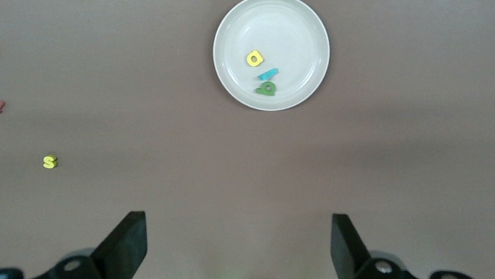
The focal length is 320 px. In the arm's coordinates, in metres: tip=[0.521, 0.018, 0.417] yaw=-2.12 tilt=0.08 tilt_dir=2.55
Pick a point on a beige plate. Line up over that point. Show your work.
Beige plate: pixel (286, 32)
Spot straight below the gripper: (255, 93)
Error right in the image: about 0.055 m
Error up in the image: about 0.107 m
Image right, in the arm's axes = (cos(yaw), sin(yaw)) = (cos(-2.12), sin(-2.12)) = (-0.522, -0.853)
Image up, in the arm's axes = (-sin(yaw), cos(yaw)) = (0.853, -0.522)
Move = error right * image right + error up * image up = 0.055 * (-0.522, -0.853) + 0.107 * (0.853, -0.522) = (0.063, -0.103) m
New position = tip + move = (0.521, 0.018) + (0.063, -0.103) = (0.584, -0.085) m
Length of the move = sqrt(0.063^2 + (-0.103)^2) = 0.121 m
Lined up already (within 0.02 m)? 0.121 >= 0.02, so no
